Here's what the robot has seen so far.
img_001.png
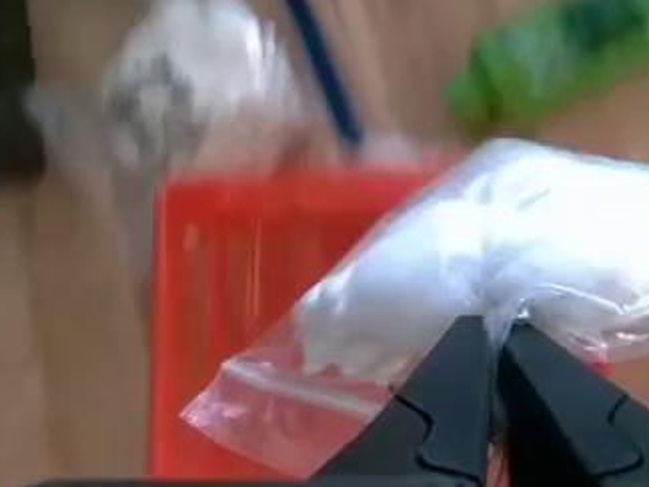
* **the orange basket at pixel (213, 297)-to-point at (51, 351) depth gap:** 6 cm.
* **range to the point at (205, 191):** 22 cm.
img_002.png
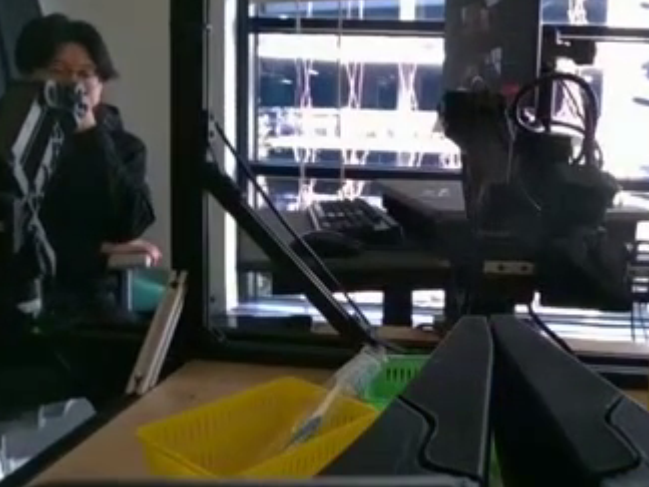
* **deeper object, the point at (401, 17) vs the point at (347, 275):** The point at (401, 17).
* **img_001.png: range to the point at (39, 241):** 31 cm.
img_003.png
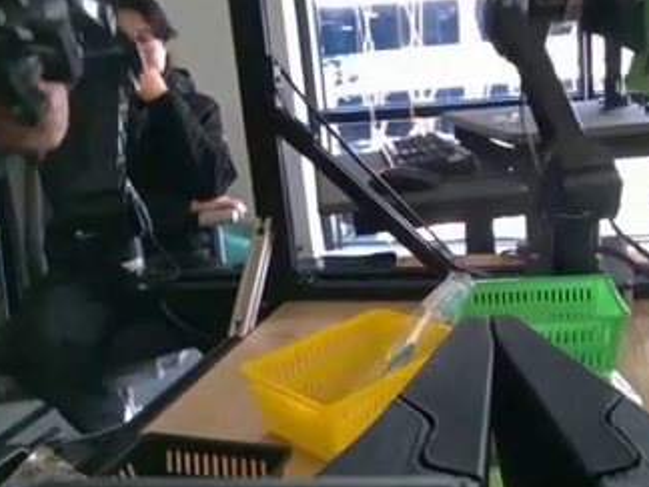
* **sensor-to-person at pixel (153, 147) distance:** 178 cm.
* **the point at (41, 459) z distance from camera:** 40 cm.
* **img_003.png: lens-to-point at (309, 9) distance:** 362 cm.
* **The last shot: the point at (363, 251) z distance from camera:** 95 cm.
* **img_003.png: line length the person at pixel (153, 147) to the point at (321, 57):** 208 cm.
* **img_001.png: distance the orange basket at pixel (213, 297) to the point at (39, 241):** 11 cm.
